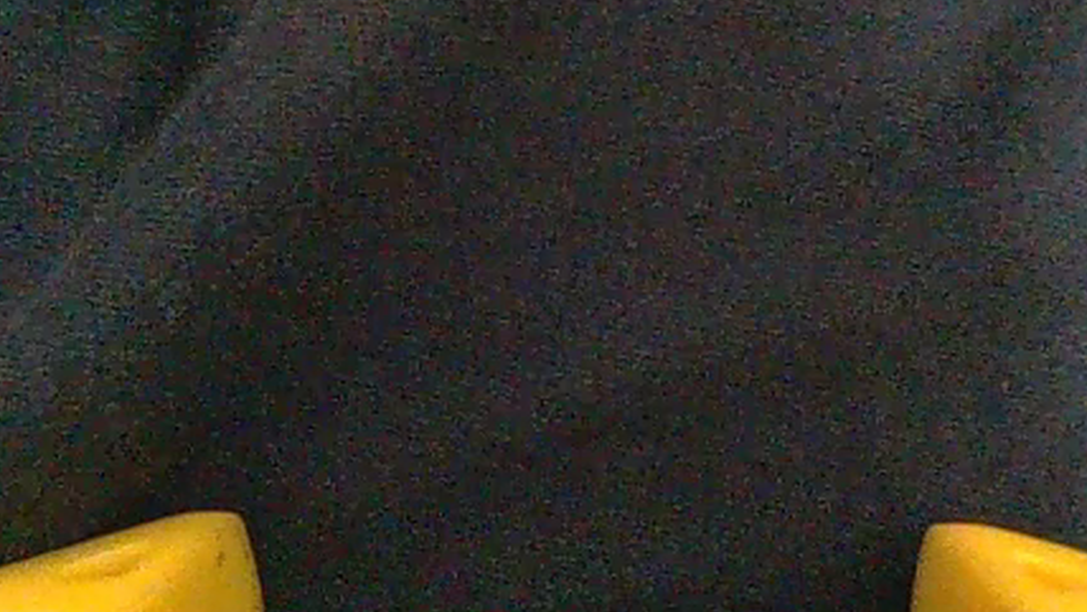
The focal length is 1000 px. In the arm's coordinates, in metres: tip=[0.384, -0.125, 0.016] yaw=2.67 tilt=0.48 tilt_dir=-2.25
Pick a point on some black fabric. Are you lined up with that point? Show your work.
Black fabric: at (600, 107)
Going straight down, the gripper lands at: (582, 567)
Offset right in the picture: about 0.001 m
Offset up in the picture: about 0.043 m
Picture right, in the arm's axes = (cos(yaw), sin(yaw)) = (cos(2.67), sin(2.67)) = (-0.891, 0.454)
Picture up, in the arm's axes = (-sin(yaw), cos(yaw)) = (-0.454, -0.891)
Move = offset right * picture right + offset up * picture up = 0.001 * (-0.891, 0.454) + 0.043 * (-0.454, -0.891) = (-0.020, -0.038) m
New position = tip + move = (0.384, -0.125) + (-0.020, -0.038) = (0.364, -0.163) m
Length of the move = sqrt((-0.020)^2 + (-0.038)^2) = 0.043 m
Lined up (within 0.02 m)? 0.043 >= 0.02, so no
